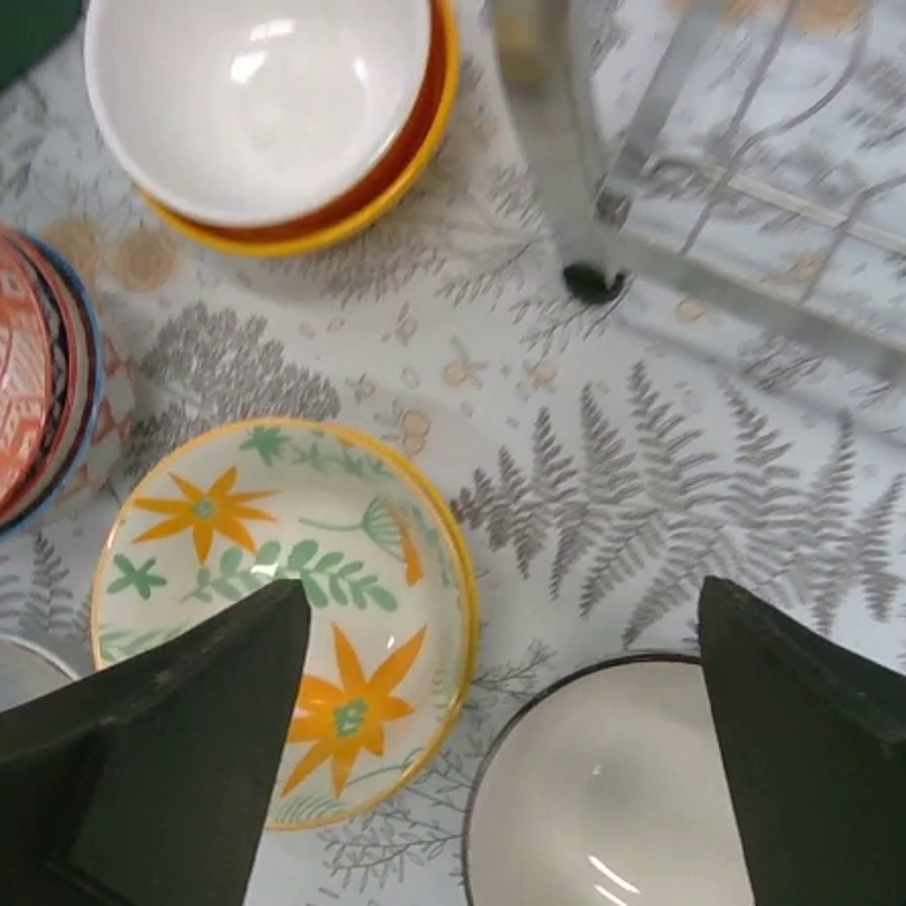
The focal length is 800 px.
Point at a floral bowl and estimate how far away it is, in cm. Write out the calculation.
Position in the image: (256, 502)
Edge pixels: (153, 469), (441, 741)
Size in pixels = √((441 − 153)² + (741 − 469)²) = 396 px
Real size ≈ 12.2 cm
Depth = focal length × real size / size in pixels = 800 × 12.2 / 396 = 24.6 cm
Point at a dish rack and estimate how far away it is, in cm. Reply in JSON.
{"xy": [902, 183], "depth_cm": 27.3}
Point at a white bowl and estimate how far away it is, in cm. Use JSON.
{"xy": [244, 110], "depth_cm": 30.4}
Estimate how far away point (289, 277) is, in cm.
31.8
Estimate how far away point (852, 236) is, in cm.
27.5
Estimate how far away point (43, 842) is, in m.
0.068
